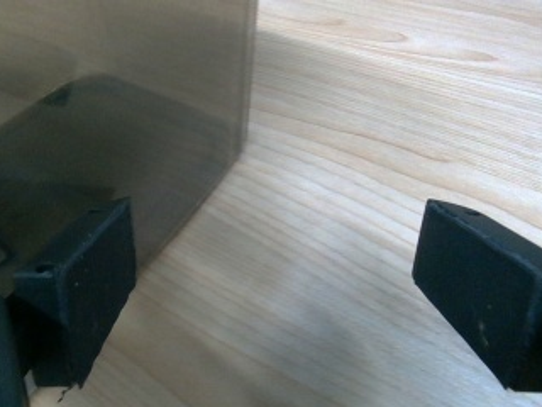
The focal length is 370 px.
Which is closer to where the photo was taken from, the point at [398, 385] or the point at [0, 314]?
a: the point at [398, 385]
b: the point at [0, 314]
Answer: b: the point at [0, 314]
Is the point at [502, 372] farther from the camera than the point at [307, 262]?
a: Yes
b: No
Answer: b: No
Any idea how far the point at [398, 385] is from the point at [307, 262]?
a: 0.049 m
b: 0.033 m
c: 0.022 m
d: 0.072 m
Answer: a: 0.049 m
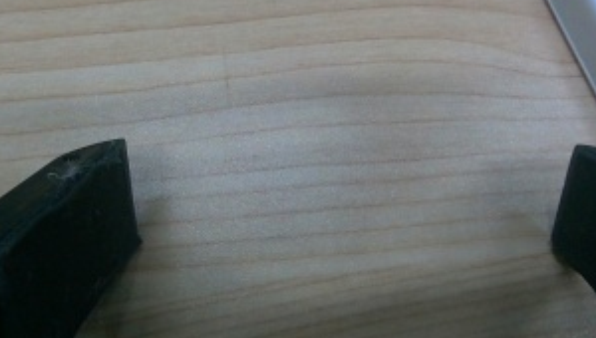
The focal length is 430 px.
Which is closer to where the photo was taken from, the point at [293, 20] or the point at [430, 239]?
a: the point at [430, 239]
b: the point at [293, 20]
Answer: a: the point at [430, 239]
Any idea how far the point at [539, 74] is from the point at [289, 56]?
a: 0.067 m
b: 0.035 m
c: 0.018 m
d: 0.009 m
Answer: a: 0.067 m
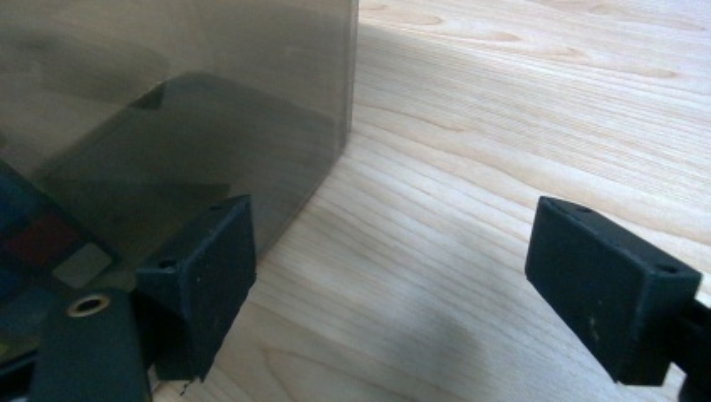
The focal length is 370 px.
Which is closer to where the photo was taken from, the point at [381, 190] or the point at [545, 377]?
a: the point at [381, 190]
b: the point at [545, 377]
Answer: b: the point at [545, 377]
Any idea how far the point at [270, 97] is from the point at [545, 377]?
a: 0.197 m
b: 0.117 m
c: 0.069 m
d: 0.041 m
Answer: b: 0.117 m
